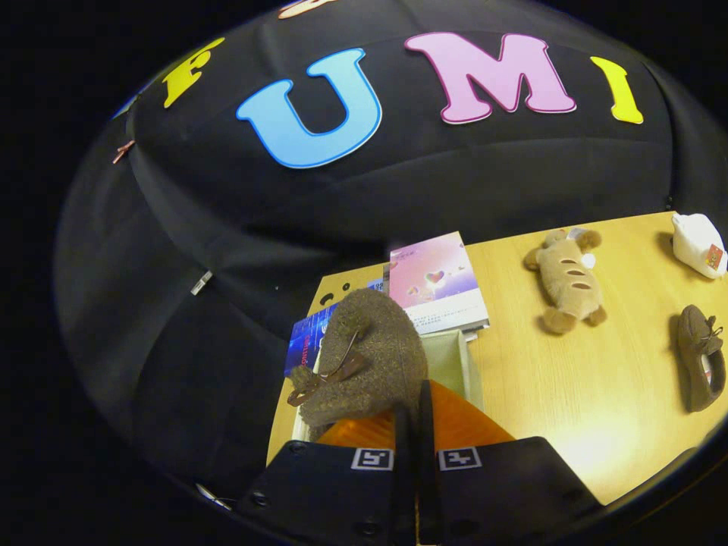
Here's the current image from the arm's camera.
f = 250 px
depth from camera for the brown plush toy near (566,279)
Approximately 12.3 in.
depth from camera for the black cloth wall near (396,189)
Approximately 22.8 in.
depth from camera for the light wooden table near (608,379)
Approximately 7.8 in.
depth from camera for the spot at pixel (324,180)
Approximately 23.2 in.
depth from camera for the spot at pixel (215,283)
Approximately 34.6 in.
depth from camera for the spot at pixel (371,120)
Approximately 17.8 in.
